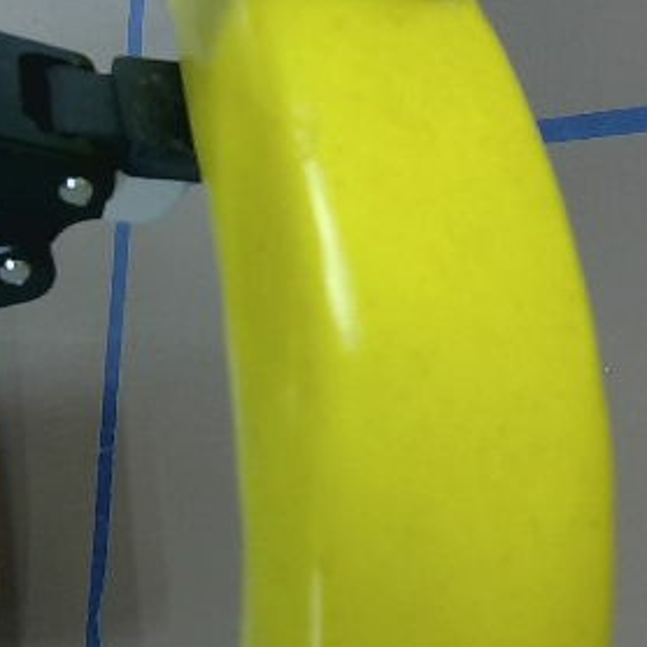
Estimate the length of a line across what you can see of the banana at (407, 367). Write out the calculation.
Real span ≈ 4.9 cm
Opposite edges: (232, 380), (596, 354)
Span in pixels = √((596 - 232)² + (380 - 354)²) = 365 px
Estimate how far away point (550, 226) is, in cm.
14.7
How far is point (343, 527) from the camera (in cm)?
12.8
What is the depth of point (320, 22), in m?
0.155
